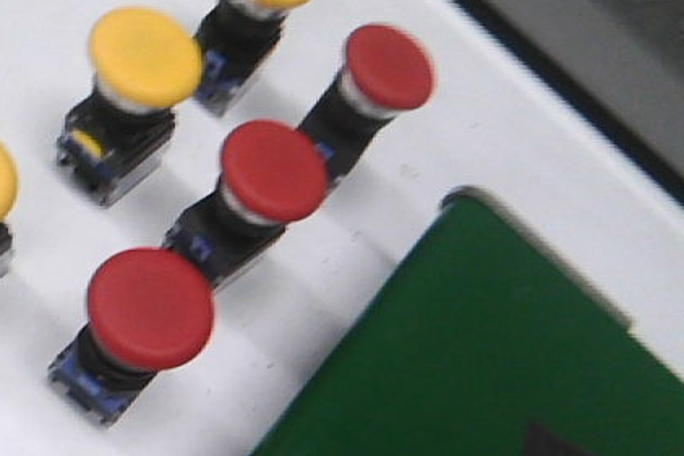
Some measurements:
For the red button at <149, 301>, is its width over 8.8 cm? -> no
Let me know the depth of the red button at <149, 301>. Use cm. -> 23.1 cm
